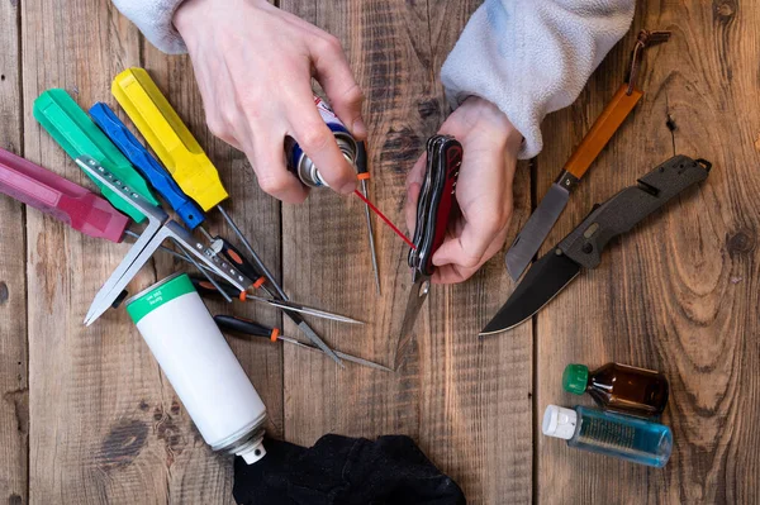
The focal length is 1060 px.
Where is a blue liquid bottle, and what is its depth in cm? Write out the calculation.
Position in the image: (611, 434)
Endpoints: (544, 418), (671, 449)
Apparent size = √((671 − 544)² + (449 − 418)²) = 131 px
Physical size ≈ 10.7 cm
Depth = focal length × physical size / apparent size = 1060 × 10.7 / 131 = 86.6 cm
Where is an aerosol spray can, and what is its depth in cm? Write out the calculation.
Position in the image: (200, 367)
Endpoints: (152, 286), (256, 461)
Apparent size = √((256 − 152)² + (461 − 286)²) = 204 px
Physical size ≈ 16.0 cm
Depth = focal length × physical size / apparent size = 1060 × 16.0 / 204 = 83.1 cm
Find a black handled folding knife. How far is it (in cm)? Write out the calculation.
Position in the image: (597, 239)
Endpoints: (480, 333), (706, 161)
Apparent size = √((706 − 480)² + (333 − 161)²) = 284 px
Physical size ≈ 22.8 cm
Depth = focal length × physical size / apparent size = 1060 × 22.8 / 284 = 85.1 cm
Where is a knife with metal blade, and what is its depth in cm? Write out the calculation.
Position in the image: (582, 160)
Endpoints: (511, 276), (660, 31)
Apparent size = √((660 − 511)² + (276 − 31)²) = 287 px
Physical size ≈ 23.3 cm
Depth = focal length × physical size / apparent size = 1060 × 23.3 / 287 = 86.1 cm
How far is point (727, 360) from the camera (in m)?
0.870
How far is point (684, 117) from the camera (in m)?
0.868
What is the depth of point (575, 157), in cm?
85.3
